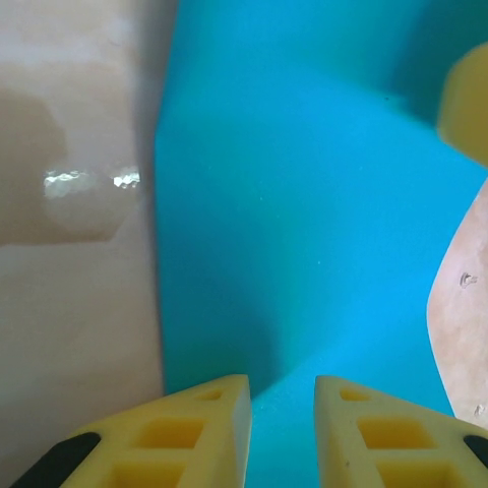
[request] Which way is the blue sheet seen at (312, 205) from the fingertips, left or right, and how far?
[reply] right: 0.3 in
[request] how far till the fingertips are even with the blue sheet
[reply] 1.0 in
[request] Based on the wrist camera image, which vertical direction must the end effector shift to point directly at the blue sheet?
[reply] up
